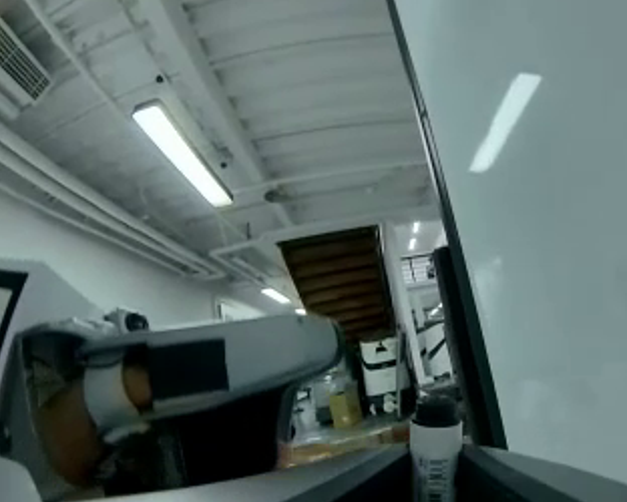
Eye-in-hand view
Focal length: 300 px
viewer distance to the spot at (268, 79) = 1.90m
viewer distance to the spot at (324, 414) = 3.26m
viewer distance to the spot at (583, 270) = 0.07m
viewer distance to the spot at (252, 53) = 1.71m
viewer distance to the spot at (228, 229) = 3.49m
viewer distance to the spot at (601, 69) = 0.05m
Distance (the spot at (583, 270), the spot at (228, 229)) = 3.57m
